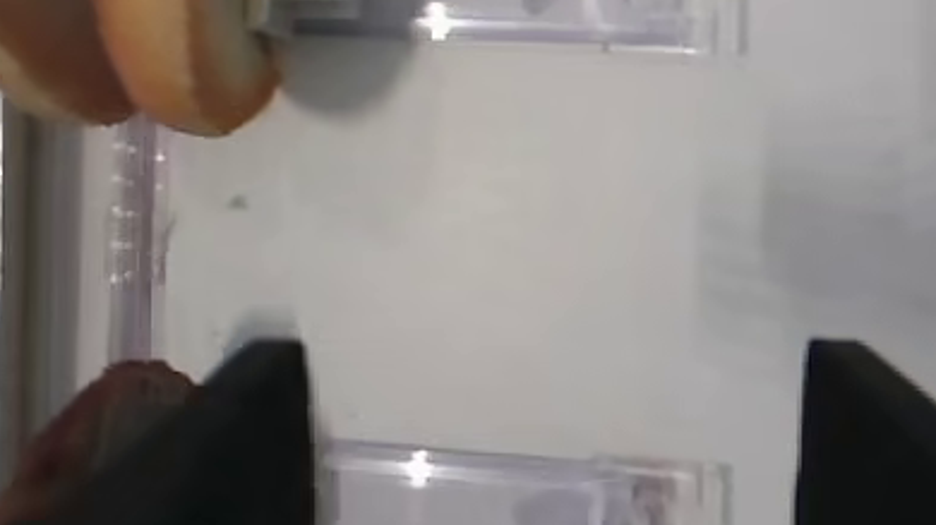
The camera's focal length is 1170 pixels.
In gripper-forward terms, how far away is the patty from the tips, in centimetres? Spell it out.
=> Twelve centimetres
how far left-right is the patty relative to the hand
In centimetres, please. Spell it out.
=> Ten centimetres left
Up-down offset from the TCP line to the patty, per the wrist camera, in centimetres? Spell it out.
=> Eight centimetres down
